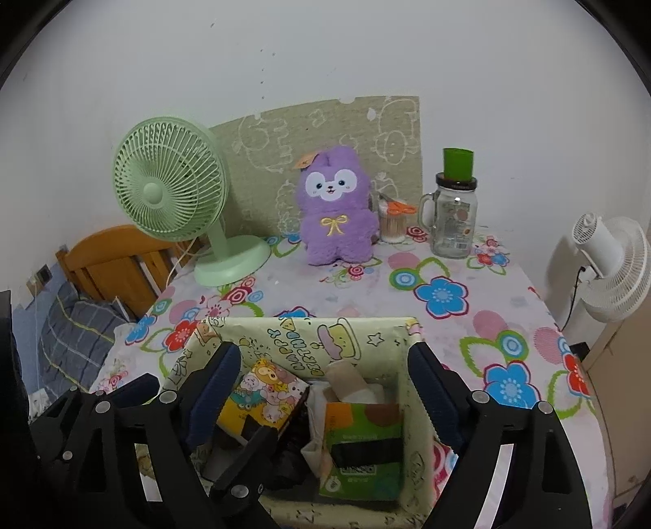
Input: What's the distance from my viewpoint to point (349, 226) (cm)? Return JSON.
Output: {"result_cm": 40.5}
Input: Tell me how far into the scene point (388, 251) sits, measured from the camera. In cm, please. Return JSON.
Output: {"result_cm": 44.7}
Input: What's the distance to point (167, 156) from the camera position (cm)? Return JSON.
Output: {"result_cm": 26.6}
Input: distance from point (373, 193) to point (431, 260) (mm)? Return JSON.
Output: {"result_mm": 186}
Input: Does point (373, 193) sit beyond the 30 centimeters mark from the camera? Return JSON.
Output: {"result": true}
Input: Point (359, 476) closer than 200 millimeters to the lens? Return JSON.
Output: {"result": true}
